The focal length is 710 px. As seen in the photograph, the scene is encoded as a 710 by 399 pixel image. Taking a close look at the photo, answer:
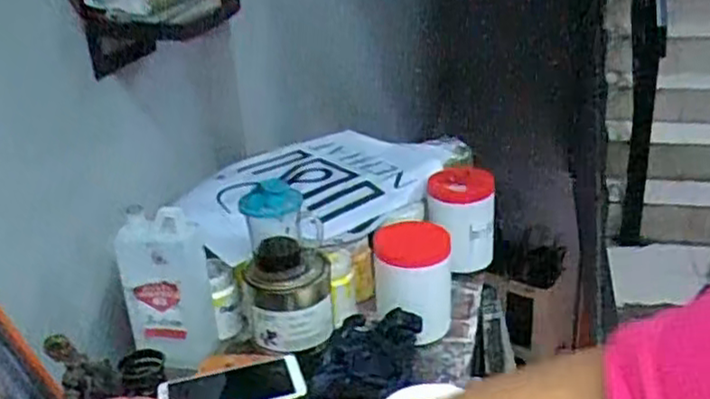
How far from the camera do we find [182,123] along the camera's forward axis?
3.749 feet

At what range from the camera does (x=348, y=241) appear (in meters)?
1.02

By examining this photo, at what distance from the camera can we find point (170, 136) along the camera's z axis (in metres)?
1.15

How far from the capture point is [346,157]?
119.6 centimetres

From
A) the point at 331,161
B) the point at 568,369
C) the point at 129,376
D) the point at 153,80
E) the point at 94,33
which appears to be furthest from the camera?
the point at 331,161

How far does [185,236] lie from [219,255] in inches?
3.45

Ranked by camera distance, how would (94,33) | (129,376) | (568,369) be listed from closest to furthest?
(568,369) < (129,376) < (94,33)

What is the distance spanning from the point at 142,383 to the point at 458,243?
52.7cm

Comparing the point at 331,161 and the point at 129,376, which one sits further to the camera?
the point at 331,161

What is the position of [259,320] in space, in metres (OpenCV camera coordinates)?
(-0.117, 0.150, 0.870)

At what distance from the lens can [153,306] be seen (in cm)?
90.0

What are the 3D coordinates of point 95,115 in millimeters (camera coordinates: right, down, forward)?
(-403, -131, 1096)

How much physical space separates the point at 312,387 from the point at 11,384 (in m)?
0.33

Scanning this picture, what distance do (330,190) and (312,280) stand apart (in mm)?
257

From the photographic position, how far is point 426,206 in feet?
3.58

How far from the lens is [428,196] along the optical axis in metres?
1.08

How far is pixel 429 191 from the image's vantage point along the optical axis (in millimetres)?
1073

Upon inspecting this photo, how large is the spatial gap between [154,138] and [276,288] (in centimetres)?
41.9

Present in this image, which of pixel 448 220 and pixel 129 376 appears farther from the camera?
pixel 448 220

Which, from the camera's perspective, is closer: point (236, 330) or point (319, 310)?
point (319, 310)

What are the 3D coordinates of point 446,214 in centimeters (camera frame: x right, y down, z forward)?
(14.2, 2.3, 109.3)

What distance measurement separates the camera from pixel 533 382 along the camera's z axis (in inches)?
12.10

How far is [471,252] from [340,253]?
253 millimetres
